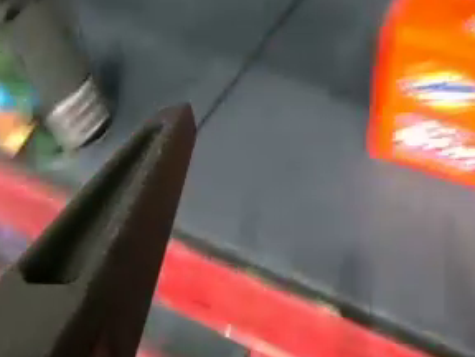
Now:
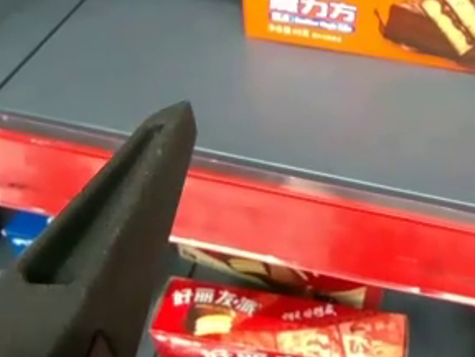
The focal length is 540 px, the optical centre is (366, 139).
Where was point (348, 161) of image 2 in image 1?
[450, 322]
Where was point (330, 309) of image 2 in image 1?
hidden
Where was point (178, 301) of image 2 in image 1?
hidden
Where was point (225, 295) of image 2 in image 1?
hidden
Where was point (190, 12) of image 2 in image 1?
[321, 115]
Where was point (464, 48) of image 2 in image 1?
out of view
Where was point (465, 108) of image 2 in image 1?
out of view
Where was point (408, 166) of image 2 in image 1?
out of view
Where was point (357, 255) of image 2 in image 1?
out of view
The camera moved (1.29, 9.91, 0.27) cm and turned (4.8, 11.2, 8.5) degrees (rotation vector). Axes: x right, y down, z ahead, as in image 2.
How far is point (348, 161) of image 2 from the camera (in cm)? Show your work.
Same point in image 1: (450, 322)
Lens distortion: small
Corrected for the turn = (450, 322) rotated by (-4.8, -11.2, -8.5) degrees = (375, 364)
Disparity in y = 364 − 161 = 203 px
Pixels from centre = 364 − 139 = 225 px
Depth = (focal length × move down − pixels from centre × move ahead) / disparity = (540 × 9.91 − 225 × 0.27) / 203 = (5351.4 − 60.75) / 203 = 5290.65 / 203 = 26.1 cm
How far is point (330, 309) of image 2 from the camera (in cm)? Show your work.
Same point in image 1: hidden, so can't triangulate
Depth ≈ 53.8 cm
